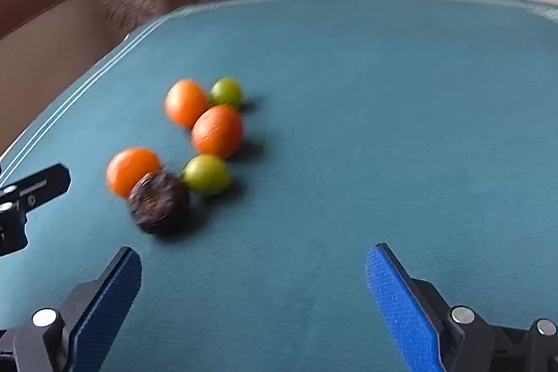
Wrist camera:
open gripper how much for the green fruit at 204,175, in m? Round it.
0.03 m.
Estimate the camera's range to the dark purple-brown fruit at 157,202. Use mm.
199 mm.
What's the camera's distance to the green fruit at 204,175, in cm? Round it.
21 cm.
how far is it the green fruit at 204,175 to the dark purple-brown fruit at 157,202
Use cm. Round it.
4 cm.
